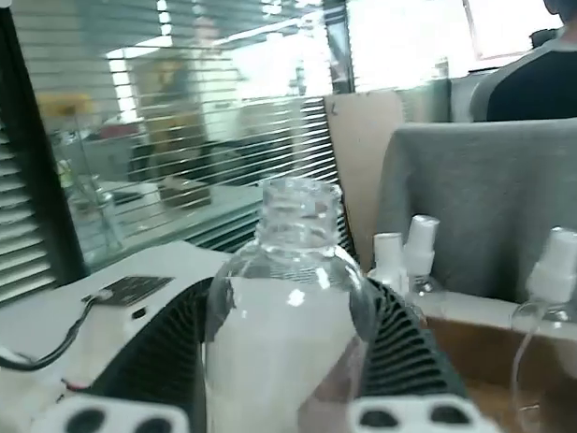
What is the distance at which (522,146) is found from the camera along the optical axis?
1.456ft

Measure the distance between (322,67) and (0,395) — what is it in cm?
113.8

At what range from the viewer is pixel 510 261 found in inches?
19.17

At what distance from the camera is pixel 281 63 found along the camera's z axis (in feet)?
3.843

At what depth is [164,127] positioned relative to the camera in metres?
0.928

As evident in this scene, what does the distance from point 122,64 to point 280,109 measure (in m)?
0.467

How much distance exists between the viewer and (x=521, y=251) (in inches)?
18.58

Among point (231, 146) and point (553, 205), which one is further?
point (231, 146)

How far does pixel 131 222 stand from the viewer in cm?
88.6

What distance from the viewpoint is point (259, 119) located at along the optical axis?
1.145 metres

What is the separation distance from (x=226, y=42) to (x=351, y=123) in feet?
1.257

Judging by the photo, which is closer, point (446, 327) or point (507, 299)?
point (446, 327)

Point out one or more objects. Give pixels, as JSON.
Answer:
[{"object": "clear bottle", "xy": [289, 310]}]

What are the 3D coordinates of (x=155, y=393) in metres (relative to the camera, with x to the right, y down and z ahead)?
(-0.027, 0.035, 0.085)

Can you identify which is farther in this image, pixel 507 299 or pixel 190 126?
pixel 190 126

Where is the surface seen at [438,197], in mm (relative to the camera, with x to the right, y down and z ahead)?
(183, -23, 523)

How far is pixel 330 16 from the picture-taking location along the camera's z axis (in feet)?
4.271

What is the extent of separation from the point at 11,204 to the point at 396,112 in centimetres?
104.2
